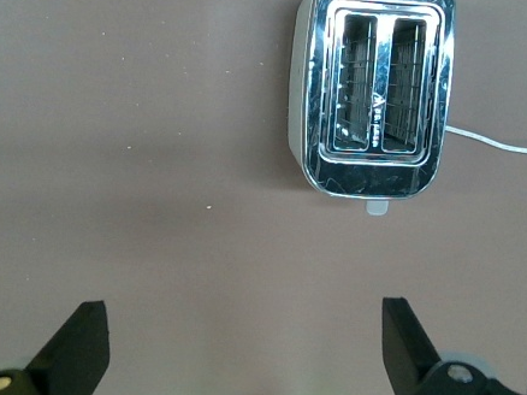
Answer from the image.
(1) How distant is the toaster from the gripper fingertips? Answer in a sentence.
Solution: The straight-line distance between the gripper tips and the toaster is 0.363 m.
